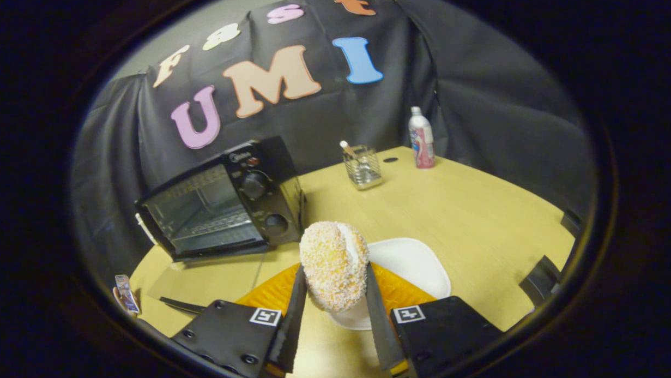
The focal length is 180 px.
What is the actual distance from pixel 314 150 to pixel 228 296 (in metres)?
0.647

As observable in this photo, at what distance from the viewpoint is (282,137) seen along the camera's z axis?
2.208 ft

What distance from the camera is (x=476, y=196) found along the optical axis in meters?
0.279

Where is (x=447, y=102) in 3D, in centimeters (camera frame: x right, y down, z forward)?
(53.8, -49.0, 64.1)

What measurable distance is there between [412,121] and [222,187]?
559mm

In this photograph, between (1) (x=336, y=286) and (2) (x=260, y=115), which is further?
(2) (x=260, y=115)

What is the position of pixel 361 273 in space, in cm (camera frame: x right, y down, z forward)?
(1.8, 7.0, 11.4)

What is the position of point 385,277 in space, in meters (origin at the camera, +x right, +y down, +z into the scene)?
(0.035, 0.071, 0.108)

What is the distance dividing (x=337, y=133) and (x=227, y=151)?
1.785ft

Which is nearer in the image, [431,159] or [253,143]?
[253,143]

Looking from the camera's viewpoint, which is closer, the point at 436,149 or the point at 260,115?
the point at 260,115

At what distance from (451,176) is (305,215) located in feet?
1.235

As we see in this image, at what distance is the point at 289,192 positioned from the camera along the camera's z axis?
284 millimetres

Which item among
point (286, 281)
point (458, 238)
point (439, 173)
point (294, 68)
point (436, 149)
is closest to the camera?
point (286, 281)

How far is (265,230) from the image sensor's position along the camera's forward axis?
0.847ft

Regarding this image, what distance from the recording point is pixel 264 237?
271mm

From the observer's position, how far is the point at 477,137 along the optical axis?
0.582 m

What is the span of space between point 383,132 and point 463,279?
70.2 cm

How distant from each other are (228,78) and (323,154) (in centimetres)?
59.9

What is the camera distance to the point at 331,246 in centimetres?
12.2

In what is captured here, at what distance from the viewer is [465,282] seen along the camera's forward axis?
135 millimetres

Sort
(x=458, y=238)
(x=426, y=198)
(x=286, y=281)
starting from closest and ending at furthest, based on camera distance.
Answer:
(x=286, y=281), (x=458, y=238), (x=426, y=198)

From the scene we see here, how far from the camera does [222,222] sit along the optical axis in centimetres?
33.7
